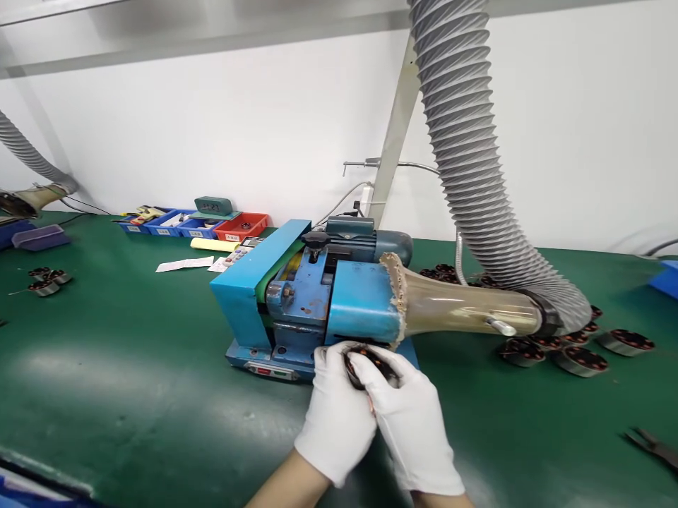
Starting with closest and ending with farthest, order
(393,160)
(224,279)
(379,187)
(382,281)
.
(224,279)
(382,281)
(393,160)
(379,187)

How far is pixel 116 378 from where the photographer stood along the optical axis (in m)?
0.29

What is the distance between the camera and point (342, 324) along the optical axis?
0.821 ft

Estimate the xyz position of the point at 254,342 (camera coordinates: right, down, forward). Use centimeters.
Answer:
(-12.3, 17.1, 30.6)

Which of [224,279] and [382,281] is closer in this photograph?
[224,279]

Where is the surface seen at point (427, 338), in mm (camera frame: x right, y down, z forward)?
(166, 217, 479)

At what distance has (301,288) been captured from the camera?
29.3 centimetres

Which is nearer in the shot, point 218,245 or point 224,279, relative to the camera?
point 224,279

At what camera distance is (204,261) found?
0.58 meters

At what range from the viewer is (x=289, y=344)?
0.31 metres

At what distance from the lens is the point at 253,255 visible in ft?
0.96

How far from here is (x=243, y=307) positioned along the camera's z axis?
23.6cm

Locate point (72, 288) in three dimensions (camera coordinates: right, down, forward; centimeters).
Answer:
(-69.9, 12.4, 45.0)

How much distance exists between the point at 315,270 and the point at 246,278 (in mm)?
120

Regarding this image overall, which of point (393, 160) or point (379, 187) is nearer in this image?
point (393, 160)

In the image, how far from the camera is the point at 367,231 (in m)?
0.47

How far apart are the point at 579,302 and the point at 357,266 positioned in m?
0.26

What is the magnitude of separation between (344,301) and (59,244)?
1068 millimetres

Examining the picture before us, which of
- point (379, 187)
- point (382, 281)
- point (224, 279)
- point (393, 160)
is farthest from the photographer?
point (379, 187)

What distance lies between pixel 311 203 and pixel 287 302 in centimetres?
62.6

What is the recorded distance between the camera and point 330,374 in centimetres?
22.6

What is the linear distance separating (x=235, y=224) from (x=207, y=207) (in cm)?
13.7

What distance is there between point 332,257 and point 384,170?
1.148ft
